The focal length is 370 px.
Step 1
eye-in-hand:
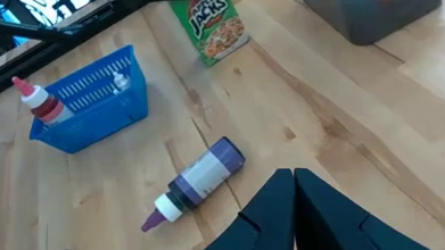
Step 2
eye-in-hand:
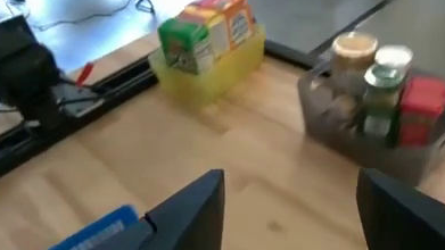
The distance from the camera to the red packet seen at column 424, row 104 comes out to 15.9in.
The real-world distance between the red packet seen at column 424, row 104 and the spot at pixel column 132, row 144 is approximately 16.3in.
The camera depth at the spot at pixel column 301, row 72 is 25.5in.
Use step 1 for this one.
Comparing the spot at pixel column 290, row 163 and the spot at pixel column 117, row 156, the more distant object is the spot at pixel column 117, row 156.
